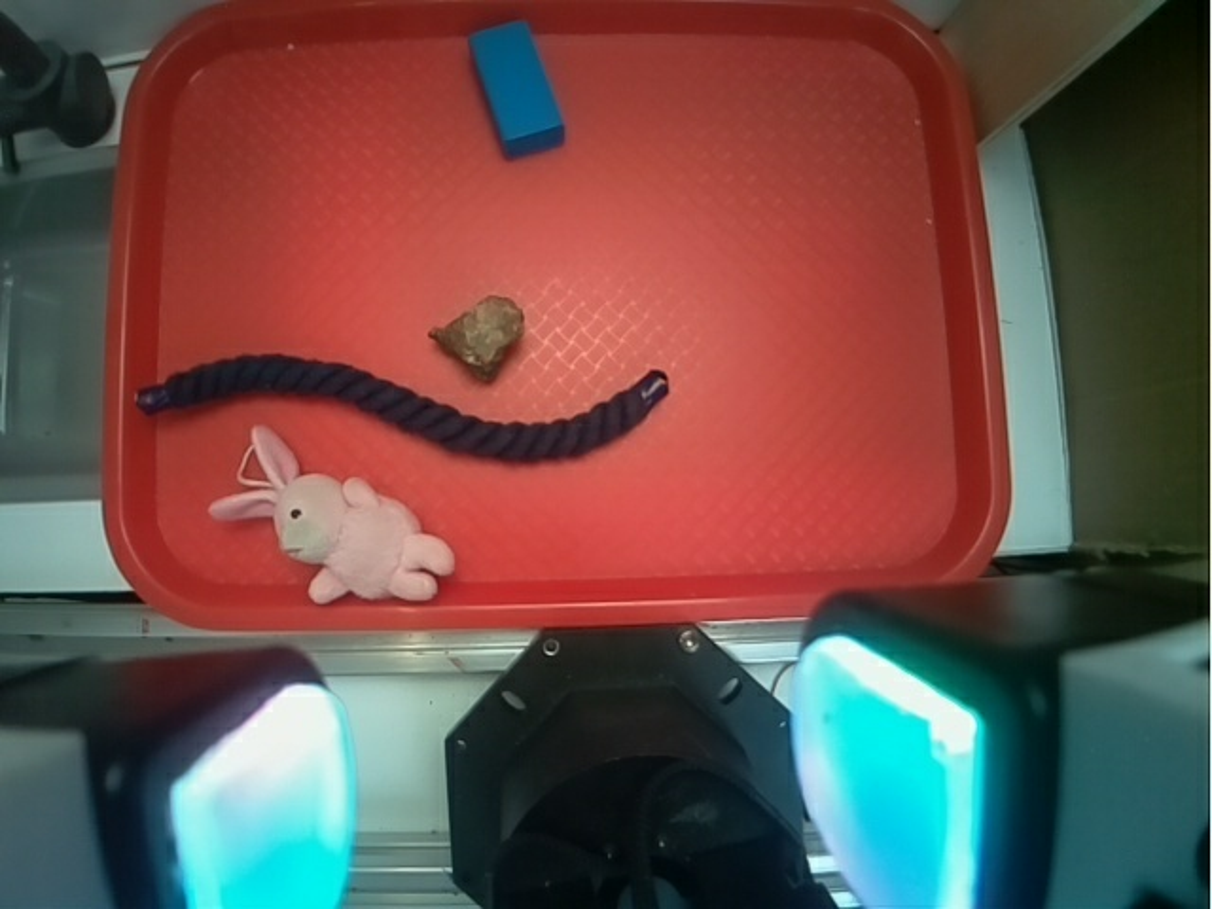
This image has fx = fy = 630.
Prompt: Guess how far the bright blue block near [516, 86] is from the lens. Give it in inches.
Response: 11.6 in.

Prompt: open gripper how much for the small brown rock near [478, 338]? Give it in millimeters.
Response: 36 mm.

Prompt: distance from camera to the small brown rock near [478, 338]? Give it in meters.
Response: 0.272 m.

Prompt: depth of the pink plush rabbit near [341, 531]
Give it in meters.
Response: 0.265 m.

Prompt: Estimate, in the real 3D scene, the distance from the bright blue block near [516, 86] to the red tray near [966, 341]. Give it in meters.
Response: 0.249 m.

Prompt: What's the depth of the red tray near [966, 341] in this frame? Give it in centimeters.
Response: 29.0 cm.

